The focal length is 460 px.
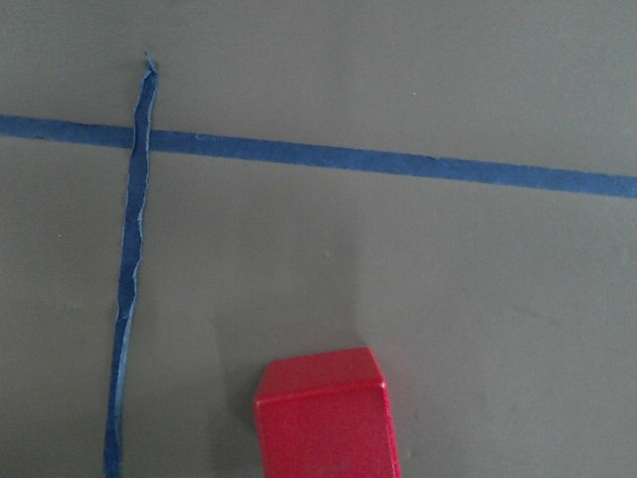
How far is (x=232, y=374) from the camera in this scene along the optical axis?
0.718 ft

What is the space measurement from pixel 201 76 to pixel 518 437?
0.228 metres

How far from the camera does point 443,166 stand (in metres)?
0.216

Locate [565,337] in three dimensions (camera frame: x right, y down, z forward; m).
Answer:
(0.117, 0.045, 0.220)

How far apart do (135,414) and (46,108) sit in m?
0.151

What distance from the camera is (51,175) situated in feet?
0.717

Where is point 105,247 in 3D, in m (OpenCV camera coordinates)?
(-0.101, 0.003, 0.219)

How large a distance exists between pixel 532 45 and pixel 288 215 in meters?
0.140

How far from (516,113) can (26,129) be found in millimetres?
230

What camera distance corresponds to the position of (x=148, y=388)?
0.219 m

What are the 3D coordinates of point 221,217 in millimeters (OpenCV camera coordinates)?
(-46, -11, 217)

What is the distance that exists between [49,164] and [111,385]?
109mm

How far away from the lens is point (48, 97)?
21.7 centimetres

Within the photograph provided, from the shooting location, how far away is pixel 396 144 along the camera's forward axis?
217 millimetres

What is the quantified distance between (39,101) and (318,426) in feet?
0.637

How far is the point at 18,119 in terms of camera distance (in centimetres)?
21.7

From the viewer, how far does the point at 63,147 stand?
218 millimetres

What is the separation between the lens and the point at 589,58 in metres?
0.216
